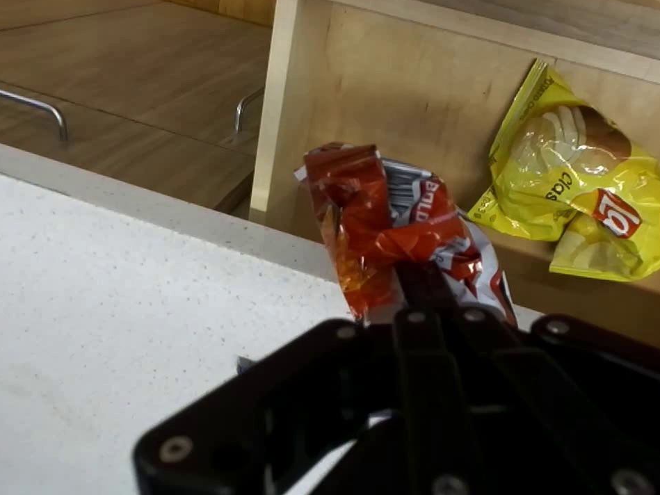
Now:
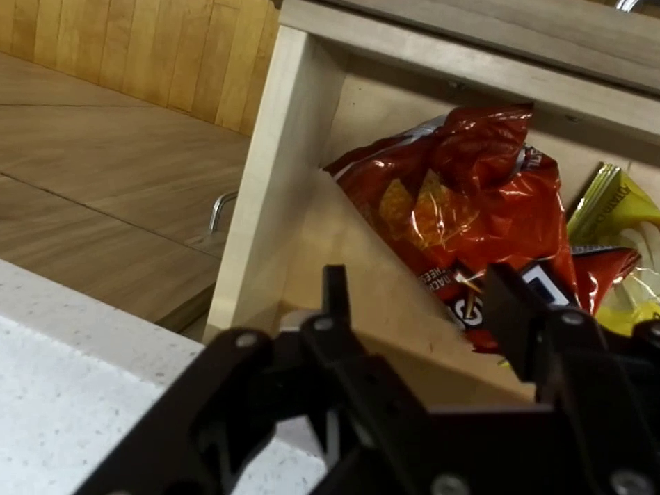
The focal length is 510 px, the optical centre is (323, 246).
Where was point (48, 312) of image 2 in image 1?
[148, 209]
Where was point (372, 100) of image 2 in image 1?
[356, 19]
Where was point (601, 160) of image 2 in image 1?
[534, 57]
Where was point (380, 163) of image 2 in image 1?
moved
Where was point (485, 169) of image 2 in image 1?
moved
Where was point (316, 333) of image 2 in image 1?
on the gripper
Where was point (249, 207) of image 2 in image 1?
[269, 123]
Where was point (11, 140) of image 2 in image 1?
[54, 64]
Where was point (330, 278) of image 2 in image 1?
moved
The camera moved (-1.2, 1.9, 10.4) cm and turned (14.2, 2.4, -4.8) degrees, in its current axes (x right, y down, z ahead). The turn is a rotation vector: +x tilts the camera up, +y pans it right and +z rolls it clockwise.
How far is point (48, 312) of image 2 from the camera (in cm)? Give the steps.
In image 1: (148, 209)
Lens distortion: small
With the camera's turn undone = (148, 209) rotated by (-14.2, -2.4, 4.8) degrees = (120, 321)
Shift in x = 120 - 48 = 72 px
Pixels from centre = 120 - 323 = -203 px
Depth = (focal length · move right - pixels from centre · move ahead) / shift = (510 · (-1.2) - (-203) · 10.4) / 72 = (-612 - (-2111.2)) / 72 = 1499.2 / 72 = 20.8 cm
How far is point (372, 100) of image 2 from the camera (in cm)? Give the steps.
In image 1: (356, 19)
Lens distortion: small
With the camera's turn undone = (356, 19) rotated by (-14.2, -2.4, 4.8) degrees = (345, 161)
Shift in y = 161 - 100 = 61 px
Pixels from centre = 161 - 246 = -85 px
Depth = (focal length · move down - pixels from centre · move ahead) / shift = (510 · 1.9 - (-85) · 10.4) / 61 = (969 - (-884)) / 61 = 1853 / 61 = 30.4 cm
